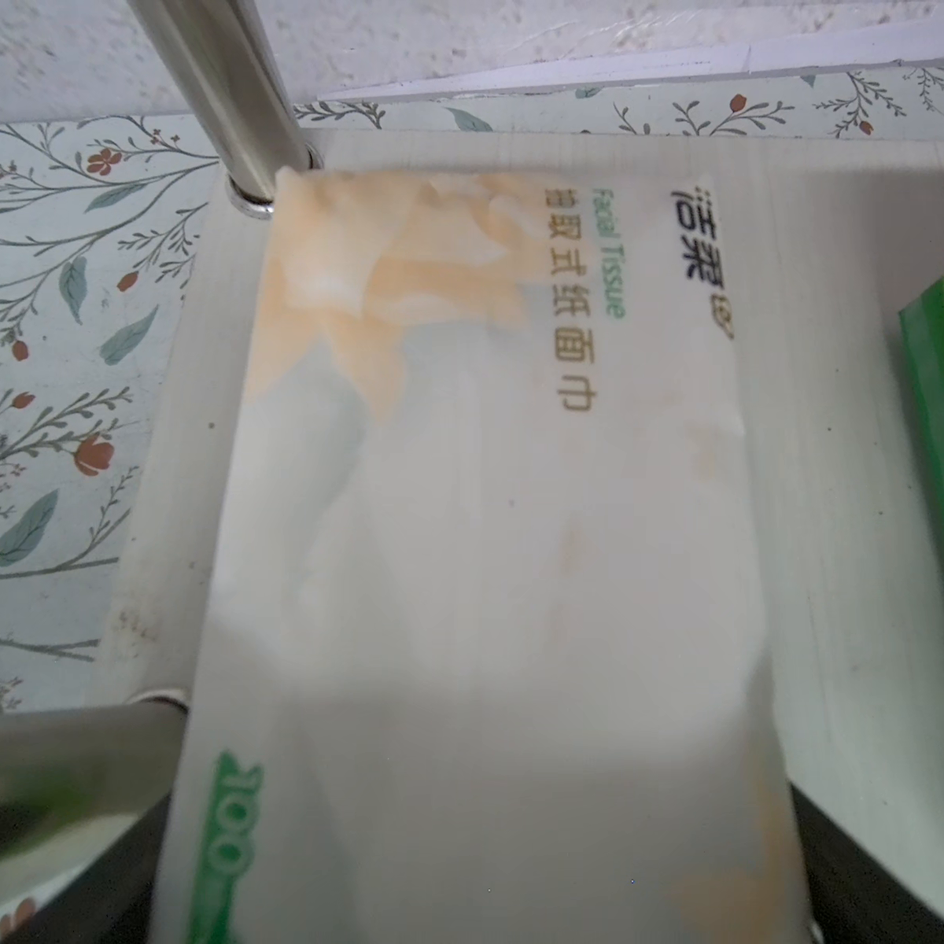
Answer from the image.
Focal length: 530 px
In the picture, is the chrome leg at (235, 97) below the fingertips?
no
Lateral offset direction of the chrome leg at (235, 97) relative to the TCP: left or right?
left
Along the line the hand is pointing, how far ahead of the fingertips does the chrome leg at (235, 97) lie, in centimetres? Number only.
10.5
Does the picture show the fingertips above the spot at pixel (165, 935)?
yes
